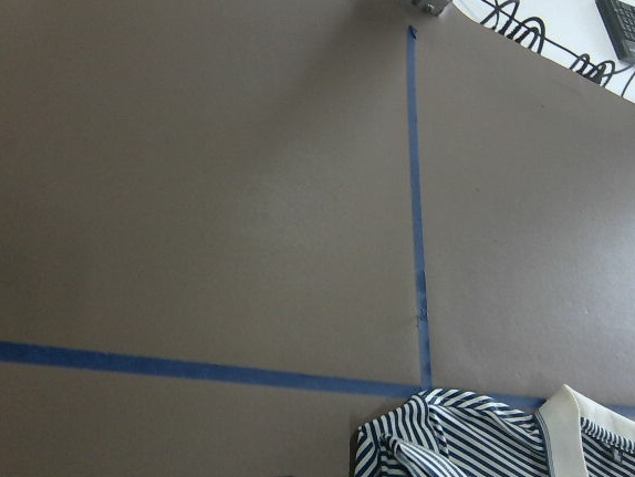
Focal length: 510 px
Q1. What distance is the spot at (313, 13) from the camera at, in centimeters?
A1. The spot at (313, 13) sits about 44.3 centimeters away.

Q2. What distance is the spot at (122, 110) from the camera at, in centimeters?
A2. The spot at (122, 110) sits about 32.8 centimeters away.

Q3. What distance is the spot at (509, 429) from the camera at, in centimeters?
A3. The spot at (509, 429) sits about 39.6 centimeters away.

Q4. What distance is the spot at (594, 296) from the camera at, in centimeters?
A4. The spot at (594, 296) sits about 51.3 centimeters away.

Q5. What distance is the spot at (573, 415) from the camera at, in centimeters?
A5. The spot at (573, 415) sits about 42.0 centimeters away.

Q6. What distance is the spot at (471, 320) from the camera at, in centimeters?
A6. The spot at (471, 320) sits about 42.0 centimeters away.

